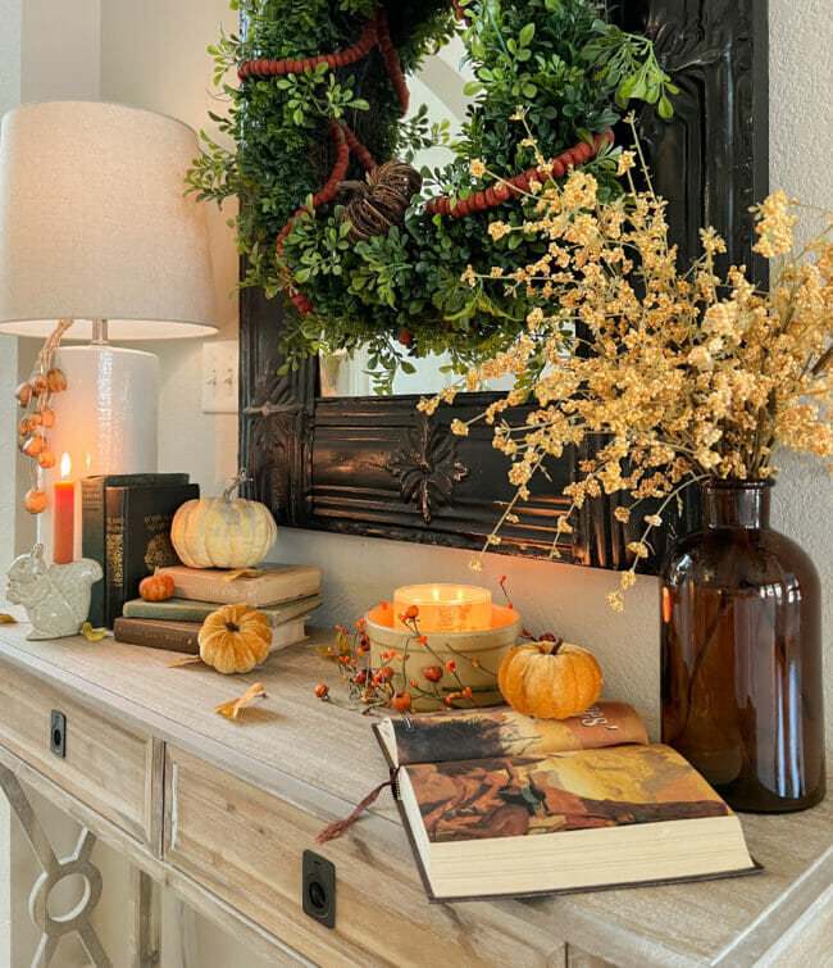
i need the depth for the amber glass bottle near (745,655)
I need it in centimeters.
86.0
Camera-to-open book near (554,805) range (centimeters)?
80.2
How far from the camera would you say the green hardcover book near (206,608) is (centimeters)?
129.0
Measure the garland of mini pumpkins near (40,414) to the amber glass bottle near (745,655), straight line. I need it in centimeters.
95.6
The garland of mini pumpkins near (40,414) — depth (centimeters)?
146.1
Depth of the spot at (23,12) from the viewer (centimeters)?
183.1
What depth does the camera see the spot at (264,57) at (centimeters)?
136.4
